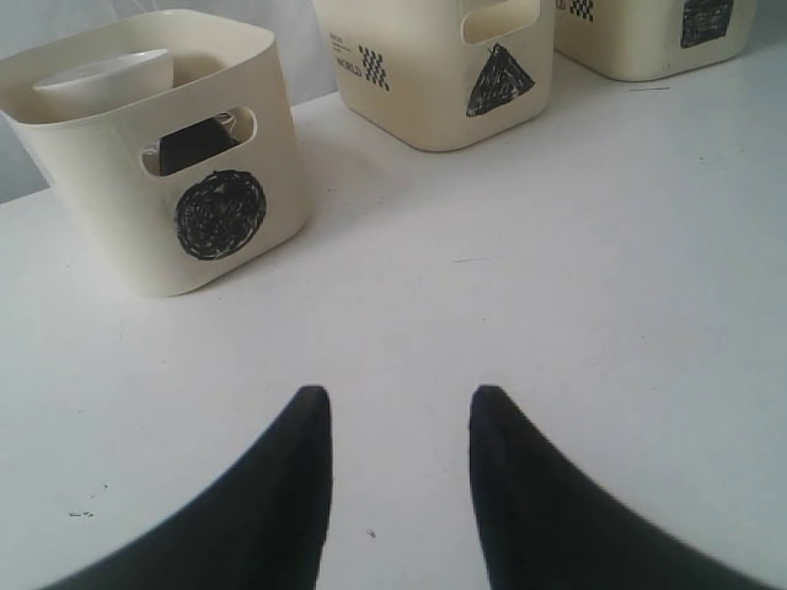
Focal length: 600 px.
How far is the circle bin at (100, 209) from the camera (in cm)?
38.1
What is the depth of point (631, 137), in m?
0.518
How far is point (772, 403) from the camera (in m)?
0.284
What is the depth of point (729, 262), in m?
0.371
